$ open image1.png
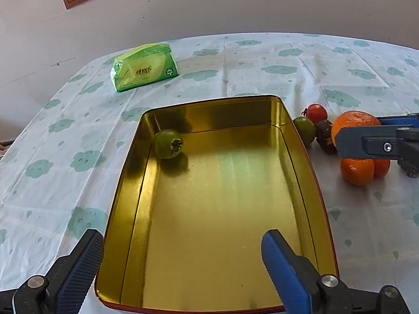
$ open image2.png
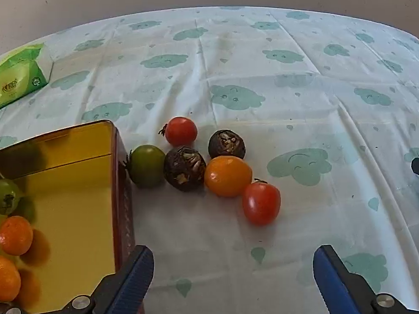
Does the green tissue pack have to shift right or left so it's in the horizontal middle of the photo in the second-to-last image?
right
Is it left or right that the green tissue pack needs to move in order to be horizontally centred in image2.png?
right
